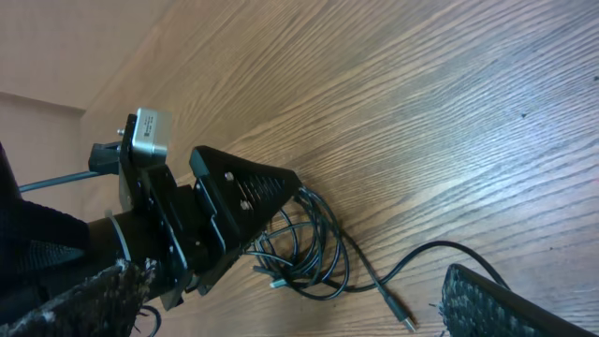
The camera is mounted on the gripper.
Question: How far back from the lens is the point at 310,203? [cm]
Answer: That's 37.9 cm.

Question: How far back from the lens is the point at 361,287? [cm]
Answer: That's 33.6 cm.

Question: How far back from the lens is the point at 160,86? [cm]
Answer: That's 64.8 cm.

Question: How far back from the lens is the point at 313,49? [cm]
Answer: That's 40.1 cm.

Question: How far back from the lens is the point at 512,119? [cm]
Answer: That's 26.2 cm.

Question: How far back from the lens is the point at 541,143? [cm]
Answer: That's 24.9 cm.

